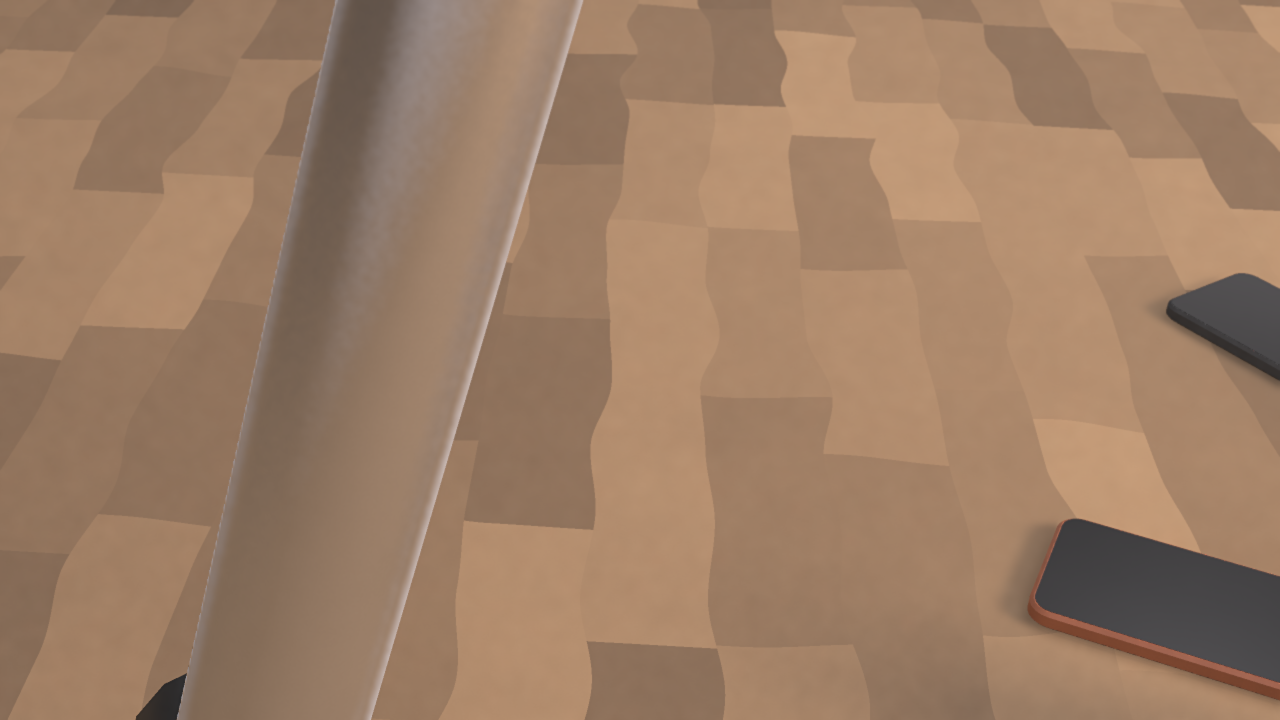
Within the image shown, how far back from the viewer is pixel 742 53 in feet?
3.941

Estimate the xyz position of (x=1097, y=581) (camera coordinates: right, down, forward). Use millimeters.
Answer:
(192, 93, 706)

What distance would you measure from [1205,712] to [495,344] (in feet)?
1.260

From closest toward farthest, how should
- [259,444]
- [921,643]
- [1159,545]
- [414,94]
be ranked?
[414,94]
[259,444]
[921,643]
[1159,545]

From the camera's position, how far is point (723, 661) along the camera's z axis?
66.6 cm

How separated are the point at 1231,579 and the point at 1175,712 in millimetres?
84

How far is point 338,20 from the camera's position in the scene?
315 mm

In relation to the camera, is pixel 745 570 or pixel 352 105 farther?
pixel 745 570

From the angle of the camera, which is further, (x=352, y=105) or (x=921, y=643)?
(x=921, y=643)

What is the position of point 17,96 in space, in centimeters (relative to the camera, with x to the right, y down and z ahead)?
(-39.9, -16.9, 107.9)

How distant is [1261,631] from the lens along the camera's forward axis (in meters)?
0.685

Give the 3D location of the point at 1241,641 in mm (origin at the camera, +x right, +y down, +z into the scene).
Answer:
(243, 114, 679)

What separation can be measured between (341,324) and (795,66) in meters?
0.892

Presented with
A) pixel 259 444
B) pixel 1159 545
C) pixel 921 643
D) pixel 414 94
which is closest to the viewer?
pixel 414 94

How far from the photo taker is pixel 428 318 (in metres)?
0.334

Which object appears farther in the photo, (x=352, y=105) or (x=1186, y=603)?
(x=1186, y=603)

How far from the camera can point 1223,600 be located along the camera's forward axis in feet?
2.297

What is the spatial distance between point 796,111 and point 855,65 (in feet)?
0.320

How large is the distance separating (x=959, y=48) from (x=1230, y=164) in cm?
23.1

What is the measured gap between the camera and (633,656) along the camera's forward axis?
66.6cm

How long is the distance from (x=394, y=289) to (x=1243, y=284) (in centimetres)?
71.4

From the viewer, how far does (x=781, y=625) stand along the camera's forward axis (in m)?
0.686

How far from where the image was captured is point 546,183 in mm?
1012
